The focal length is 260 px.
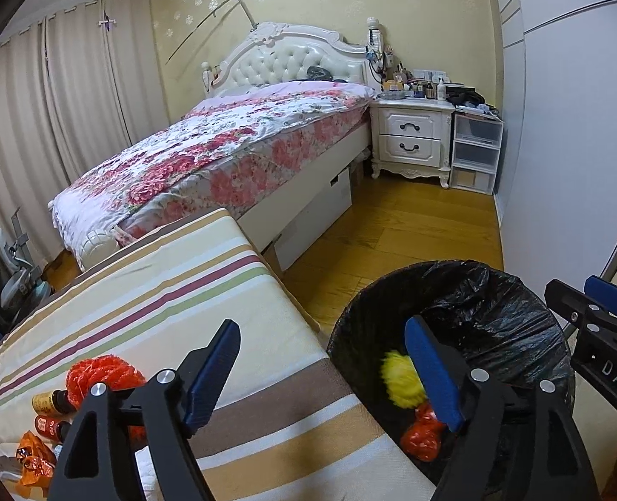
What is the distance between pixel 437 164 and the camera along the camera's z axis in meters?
1.45

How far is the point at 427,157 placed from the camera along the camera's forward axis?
1455 mm

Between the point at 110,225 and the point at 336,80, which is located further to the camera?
the point at 336,80

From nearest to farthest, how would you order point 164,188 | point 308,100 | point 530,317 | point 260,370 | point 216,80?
1. point 260,370
2. point 530,317
3. point 164,188
4. point 308,100
5. point 216,80

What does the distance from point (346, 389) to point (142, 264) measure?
270mm

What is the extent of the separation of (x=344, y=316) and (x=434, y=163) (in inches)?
60.94

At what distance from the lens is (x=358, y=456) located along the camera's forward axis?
104mm

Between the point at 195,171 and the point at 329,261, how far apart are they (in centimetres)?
73.2

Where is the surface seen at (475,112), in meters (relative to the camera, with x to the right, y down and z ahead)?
(0.962, -0.821, 1.136)

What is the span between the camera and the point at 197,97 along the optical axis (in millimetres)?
2467

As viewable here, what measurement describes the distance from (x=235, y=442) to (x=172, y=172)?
636 millimetres

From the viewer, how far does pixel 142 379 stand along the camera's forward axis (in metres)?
0.14

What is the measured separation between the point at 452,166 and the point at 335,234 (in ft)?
3.01

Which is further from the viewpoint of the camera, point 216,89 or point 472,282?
point 216,89

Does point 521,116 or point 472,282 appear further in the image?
point 521,116

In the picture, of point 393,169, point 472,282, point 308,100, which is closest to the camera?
point 472,282

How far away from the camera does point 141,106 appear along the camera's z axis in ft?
7.08

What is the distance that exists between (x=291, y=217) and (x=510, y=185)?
3.729 feet

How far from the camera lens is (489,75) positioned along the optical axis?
1.18m

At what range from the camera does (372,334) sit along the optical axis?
0.952 ft

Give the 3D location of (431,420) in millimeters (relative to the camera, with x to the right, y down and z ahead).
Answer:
(132, 186, 217)

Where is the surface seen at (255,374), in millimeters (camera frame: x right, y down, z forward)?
(-35, 79, 152)

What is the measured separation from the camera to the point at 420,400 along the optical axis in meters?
0.24
